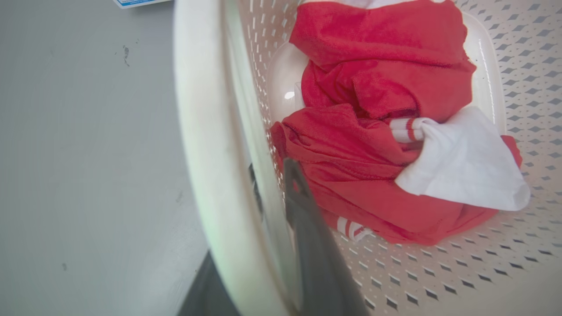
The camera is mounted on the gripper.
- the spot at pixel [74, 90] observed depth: 22 centimeters
